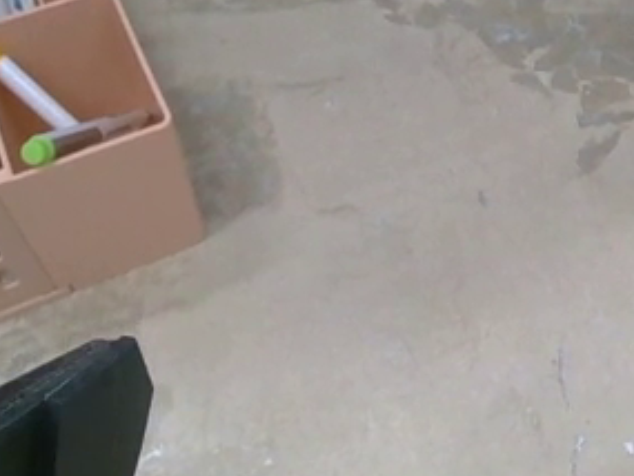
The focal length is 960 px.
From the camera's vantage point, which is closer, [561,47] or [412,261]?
[412,261]

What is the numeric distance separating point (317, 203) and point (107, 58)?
0.115 metres

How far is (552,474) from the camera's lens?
38.7cm

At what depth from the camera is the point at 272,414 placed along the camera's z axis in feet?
1.350

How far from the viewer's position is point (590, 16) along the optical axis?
1.685 feet

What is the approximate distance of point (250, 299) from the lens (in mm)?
440

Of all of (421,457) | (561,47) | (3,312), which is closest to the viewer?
(421,457)

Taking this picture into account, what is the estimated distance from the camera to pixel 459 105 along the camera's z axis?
48.8 centimetres

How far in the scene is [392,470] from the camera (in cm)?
39.4

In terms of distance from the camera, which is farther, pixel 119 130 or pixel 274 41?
pixel 274 41

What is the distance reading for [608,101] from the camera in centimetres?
48.2

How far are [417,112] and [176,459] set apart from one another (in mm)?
205

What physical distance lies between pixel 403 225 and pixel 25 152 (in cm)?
17.0

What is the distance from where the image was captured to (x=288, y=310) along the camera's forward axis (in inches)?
17.15

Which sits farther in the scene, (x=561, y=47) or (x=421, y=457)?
(x=561, y=47)

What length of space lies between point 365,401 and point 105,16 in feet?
0.659

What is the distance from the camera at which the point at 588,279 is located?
1.414ft

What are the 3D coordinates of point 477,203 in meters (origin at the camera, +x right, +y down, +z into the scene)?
(0.078, -0.017, 0.457)

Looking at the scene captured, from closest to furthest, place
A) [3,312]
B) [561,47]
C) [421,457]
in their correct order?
[421,457]
[3,312]
[561,47]

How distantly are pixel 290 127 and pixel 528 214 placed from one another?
0.128m

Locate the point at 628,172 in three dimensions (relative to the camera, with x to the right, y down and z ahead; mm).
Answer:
(155, -32, 459)

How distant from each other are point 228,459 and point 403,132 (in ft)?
0.594

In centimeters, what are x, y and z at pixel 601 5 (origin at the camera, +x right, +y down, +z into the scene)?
(16.0, -13.1, 51.7)
